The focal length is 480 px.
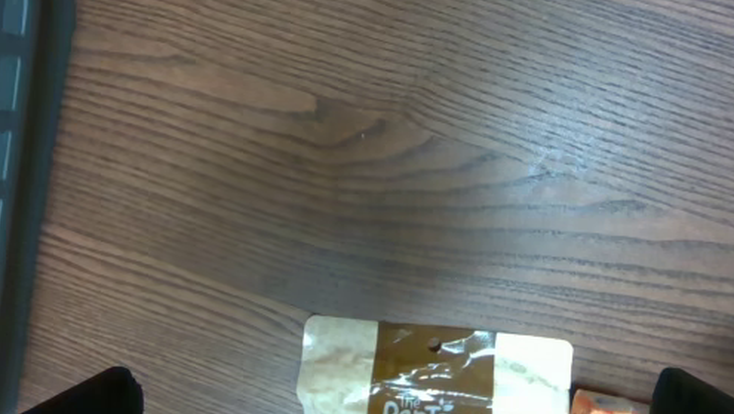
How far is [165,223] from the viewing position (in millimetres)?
296

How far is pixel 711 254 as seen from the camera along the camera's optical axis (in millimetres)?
253

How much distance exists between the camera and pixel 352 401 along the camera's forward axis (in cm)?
27.0

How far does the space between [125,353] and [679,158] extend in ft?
1.15

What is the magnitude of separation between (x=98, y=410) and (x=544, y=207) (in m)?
0.23

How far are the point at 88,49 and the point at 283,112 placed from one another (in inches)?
4.75

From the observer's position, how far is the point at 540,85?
25.4cm

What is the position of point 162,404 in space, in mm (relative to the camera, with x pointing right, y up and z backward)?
(-134, -130, -315)

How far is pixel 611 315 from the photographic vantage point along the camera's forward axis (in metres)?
0.27

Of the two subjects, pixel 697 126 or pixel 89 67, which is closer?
pixel 697 126

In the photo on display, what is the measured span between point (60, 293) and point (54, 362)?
50mm

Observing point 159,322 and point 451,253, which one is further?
point 159,322

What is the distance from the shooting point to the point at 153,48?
0.28 metres

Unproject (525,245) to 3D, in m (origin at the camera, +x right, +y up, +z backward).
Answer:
(0.089, -0.022, -0.267)

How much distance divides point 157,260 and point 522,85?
0.778 feet

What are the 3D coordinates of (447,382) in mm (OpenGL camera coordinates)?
(46, -100, -269)

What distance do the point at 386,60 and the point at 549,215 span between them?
12.4 cm

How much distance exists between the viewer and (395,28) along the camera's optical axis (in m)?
0.26

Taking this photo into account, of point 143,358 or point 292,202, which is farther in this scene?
point 143,358

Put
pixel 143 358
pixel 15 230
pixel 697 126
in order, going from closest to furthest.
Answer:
1. pixel 697 126
2. pixel 15 230
3. pixel 143 358

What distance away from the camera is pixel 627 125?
9.85 inches

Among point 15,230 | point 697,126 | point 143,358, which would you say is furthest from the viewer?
point 143,358

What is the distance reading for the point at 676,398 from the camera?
76mm
